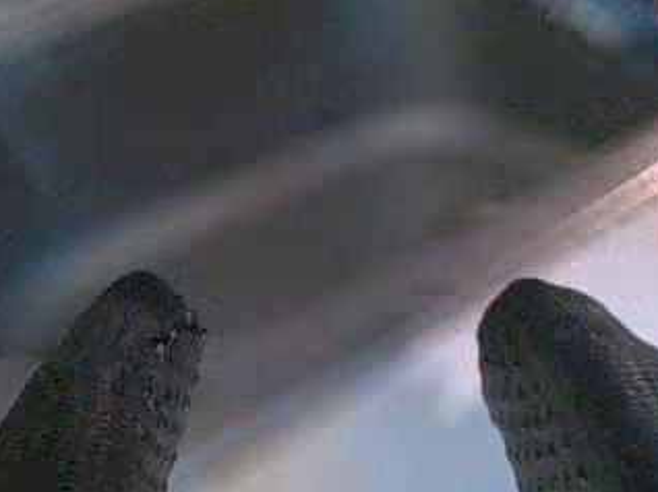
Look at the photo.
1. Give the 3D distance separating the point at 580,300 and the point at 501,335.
1.1 cm
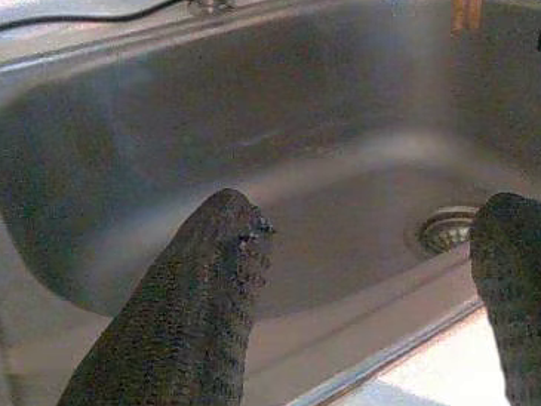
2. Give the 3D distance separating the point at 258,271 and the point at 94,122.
42.4 cm
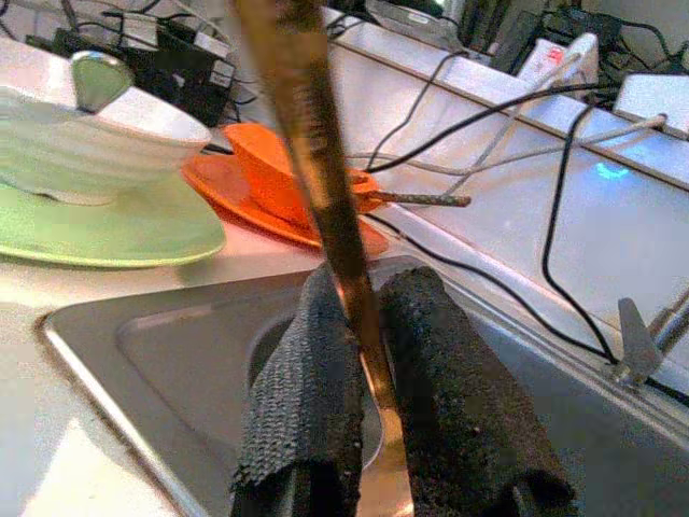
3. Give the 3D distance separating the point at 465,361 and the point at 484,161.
49.6 cm
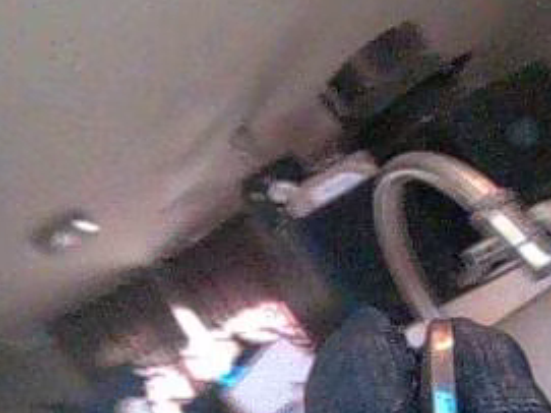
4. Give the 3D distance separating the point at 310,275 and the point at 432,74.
25.5 cm
